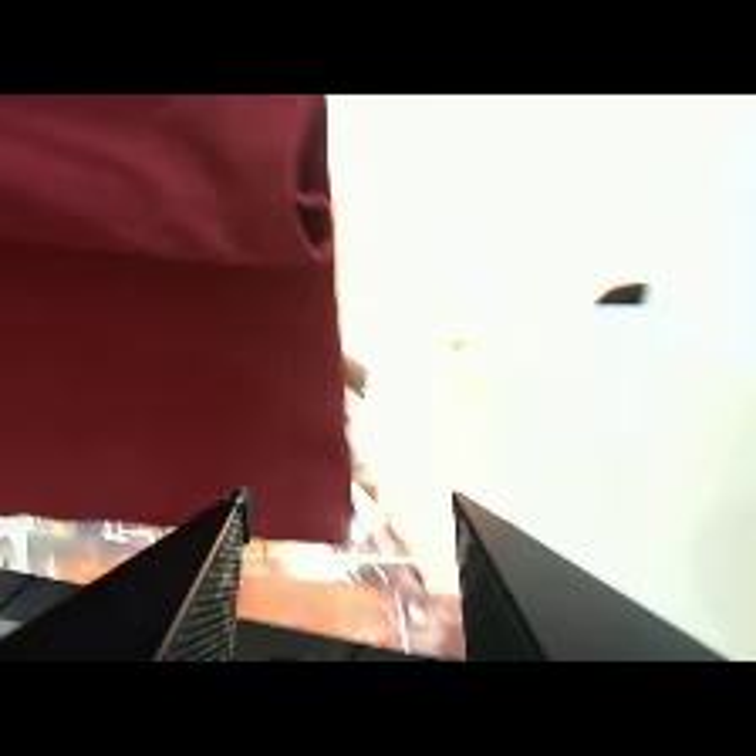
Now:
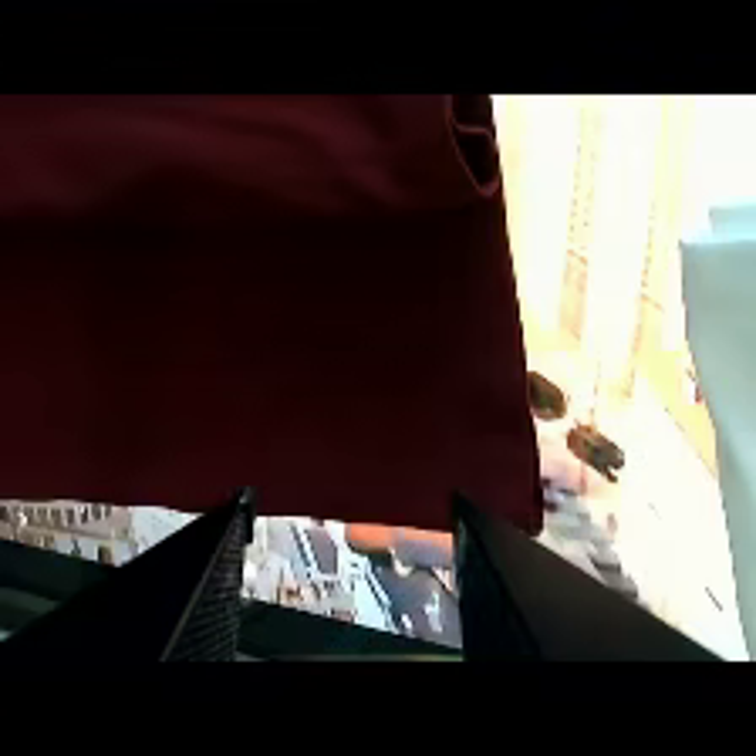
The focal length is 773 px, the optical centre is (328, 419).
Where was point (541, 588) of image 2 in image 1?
on the gripper
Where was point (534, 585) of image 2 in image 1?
on the gripper
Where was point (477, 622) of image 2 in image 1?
on the gripper
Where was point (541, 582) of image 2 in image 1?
on the gripper
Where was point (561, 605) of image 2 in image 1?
on the gripper
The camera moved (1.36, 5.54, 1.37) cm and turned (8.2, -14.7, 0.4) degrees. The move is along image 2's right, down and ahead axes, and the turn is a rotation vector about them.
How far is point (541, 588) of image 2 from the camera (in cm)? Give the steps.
In image 1: it moves with the camera, so can't triangulate
Depth by eye ≈ 15.0 cm
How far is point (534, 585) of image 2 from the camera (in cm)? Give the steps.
In image 1: it moves with the camera, so can't triangulate
Depth by eye ≈ 15.2 cm
